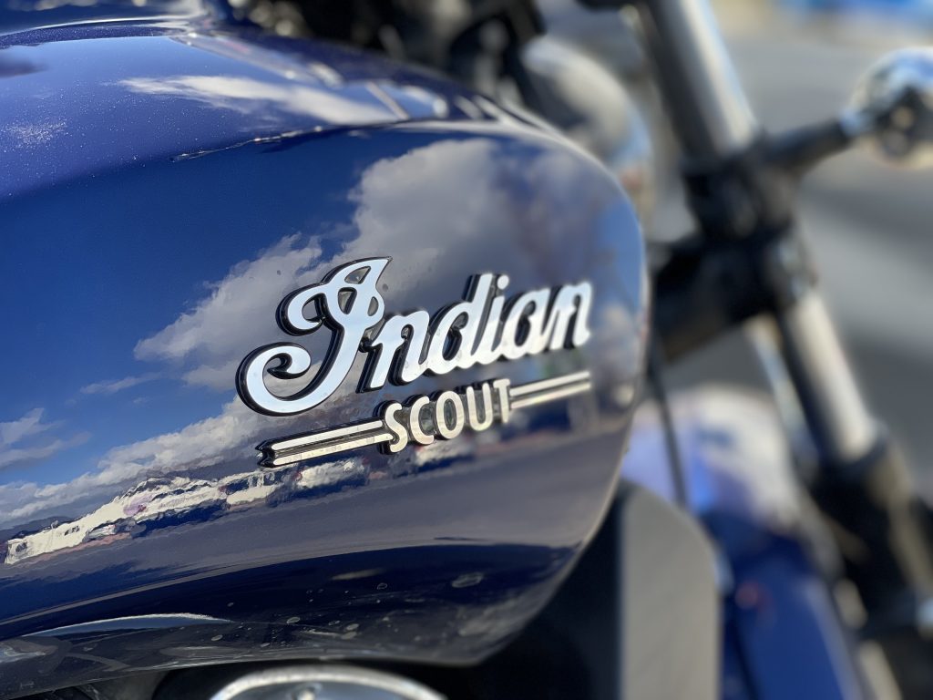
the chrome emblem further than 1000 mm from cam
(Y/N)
N
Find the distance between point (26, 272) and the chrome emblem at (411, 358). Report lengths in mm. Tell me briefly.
It's about 157 mm.
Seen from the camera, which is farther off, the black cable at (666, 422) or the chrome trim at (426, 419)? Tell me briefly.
The black cable sits farther back.
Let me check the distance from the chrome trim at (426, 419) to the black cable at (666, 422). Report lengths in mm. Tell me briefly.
~393 mm
